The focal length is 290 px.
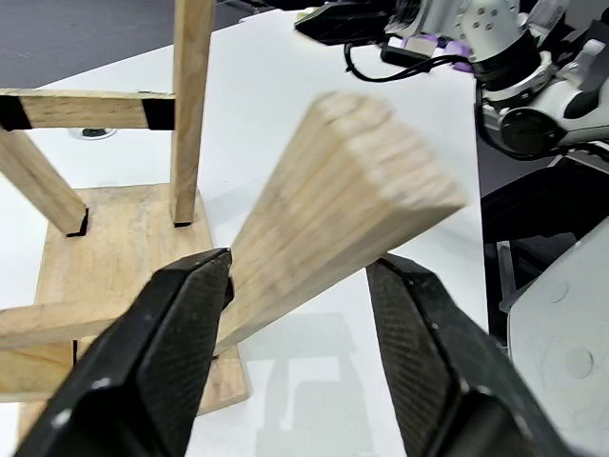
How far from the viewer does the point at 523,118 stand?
1.046 ft

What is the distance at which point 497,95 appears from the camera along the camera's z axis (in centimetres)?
32.0

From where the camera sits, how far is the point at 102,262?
226mm

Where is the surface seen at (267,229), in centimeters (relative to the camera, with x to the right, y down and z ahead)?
(-1.4, -0.5, 10.6)

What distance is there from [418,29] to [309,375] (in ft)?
1.105

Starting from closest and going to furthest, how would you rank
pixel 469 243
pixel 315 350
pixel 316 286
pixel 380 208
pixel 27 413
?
pixel 380 208, pixel 316 286, pixel 27 413, pixel 315 350, pixel 469 243

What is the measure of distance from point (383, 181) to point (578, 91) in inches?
14.59

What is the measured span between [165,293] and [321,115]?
60 mm

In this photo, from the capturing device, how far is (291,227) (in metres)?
0.093

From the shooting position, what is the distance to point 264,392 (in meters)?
0.234

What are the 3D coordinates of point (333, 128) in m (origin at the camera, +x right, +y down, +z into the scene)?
(0.007, -0.031, 0.076)

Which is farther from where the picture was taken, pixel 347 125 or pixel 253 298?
pixel 253 298

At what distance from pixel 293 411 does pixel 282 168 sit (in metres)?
0.207

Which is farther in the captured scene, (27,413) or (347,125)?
(27,413)

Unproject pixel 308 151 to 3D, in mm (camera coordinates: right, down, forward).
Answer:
(1, -27, 83)

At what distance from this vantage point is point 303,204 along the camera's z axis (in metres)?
0.087

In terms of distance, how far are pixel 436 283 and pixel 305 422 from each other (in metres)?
0.208

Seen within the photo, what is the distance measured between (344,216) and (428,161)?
0.025m

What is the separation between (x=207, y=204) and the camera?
31.2 cm

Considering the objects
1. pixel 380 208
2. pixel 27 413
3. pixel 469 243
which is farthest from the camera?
pixel 469 243

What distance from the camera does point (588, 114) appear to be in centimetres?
28.9

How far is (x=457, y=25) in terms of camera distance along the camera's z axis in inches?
11.30

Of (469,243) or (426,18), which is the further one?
(469,243)
